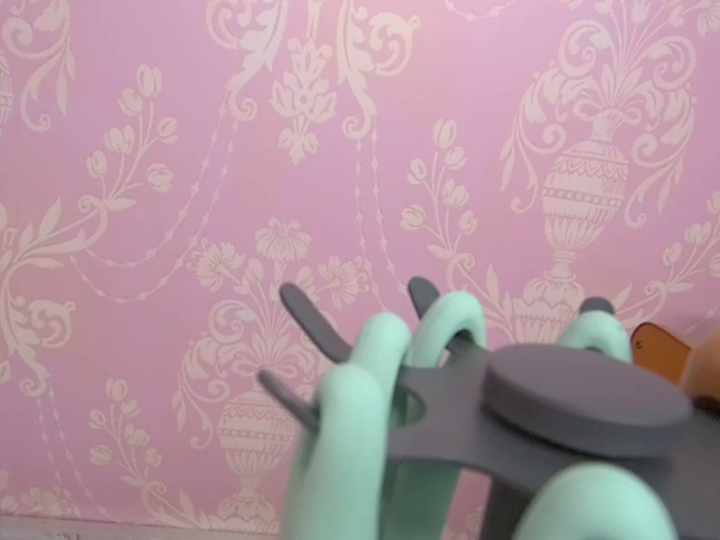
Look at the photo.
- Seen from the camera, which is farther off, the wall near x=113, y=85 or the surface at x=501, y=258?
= surface at x=501, y=258
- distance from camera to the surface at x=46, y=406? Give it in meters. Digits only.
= 0.584
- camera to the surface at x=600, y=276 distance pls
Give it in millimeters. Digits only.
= 634
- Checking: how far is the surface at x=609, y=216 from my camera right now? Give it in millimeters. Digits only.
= 617
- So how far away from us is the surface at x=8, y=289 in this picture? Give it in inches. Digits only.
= 21.6
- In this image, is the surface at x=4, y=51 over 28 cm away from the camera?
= yes
